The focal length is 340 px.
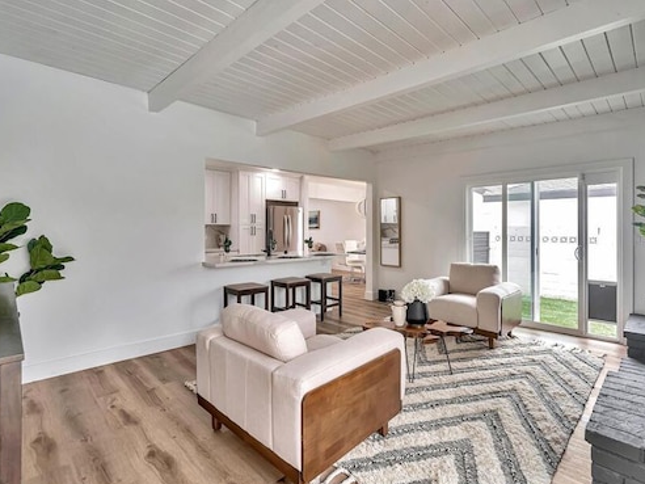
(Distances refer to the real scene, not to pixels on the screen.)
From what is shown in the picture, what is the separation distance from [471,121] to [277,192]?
368 centimetres

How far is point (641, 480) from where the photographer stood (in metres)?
1.50

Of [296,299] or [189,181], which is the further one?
[296,299]

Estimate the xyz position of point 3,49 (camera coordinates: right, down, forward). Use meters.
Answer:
(-2.50, -1.51, 2.68)

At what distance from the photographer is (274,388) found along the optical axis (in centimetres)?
165

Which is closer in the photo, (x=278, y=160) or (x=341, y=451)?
(x=341, y=451)

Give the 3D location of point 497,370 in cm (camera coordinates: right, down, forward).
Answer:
(159, 116, 315)

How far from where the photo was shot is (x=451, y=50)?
8.59 ft

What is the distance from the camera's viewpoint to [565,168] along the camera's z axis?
432 cm

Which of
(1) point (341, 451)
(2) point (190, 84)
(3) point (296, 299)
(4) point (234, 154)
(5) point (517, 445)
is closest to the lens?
(1) point (341, 451)

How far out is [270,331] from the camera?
1794 millimetres

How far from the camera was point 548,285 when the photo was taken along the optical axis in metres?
4.53

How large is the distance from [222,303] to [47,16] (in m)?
3.05

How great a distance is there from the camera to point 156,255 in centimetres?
367

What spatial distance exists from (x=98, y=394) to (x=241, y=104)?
10.1 ft

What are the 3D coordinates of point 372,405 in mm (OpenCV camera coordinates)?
(283, 918, 1951)

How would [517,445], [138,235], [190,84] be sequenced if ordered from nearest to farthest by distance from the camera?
[517,445] → [190,84] → [138,235]

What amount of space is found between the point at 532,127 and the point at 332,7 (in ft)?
12.0

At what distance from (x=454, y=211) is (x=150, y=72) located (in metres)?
4.37

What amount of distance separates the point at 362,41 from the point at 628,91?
96.5 inches

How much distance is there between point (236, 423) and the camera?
194 cm

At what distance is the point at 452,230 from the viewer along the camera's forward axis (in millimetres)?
5365
